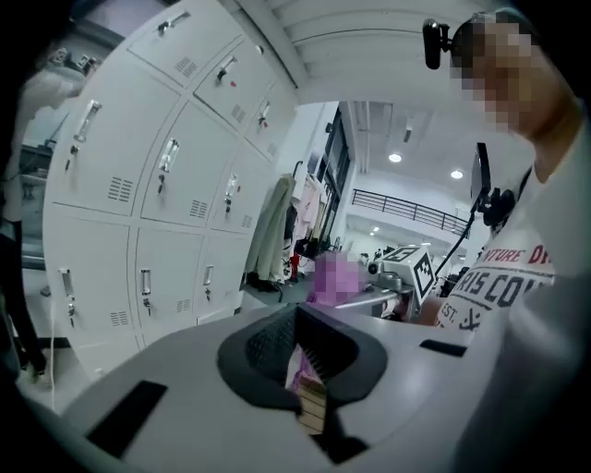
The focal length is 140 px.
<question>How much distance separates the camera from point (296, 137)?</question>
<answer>156.7 centimeters.</answer>
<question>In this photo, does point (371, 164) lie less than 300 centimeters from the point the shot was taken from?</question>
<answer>No.</answer>
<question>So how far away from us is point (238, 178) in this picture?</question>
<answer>62.1 centimeters.</answer>
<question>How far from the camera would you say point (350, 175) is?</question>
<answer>505.5 centimeters.</answer>
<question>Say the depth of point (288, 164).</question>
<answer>160.3 centimeters.</answer>
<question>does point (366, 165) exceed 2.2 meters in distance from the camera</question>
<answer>Yes.</answer>
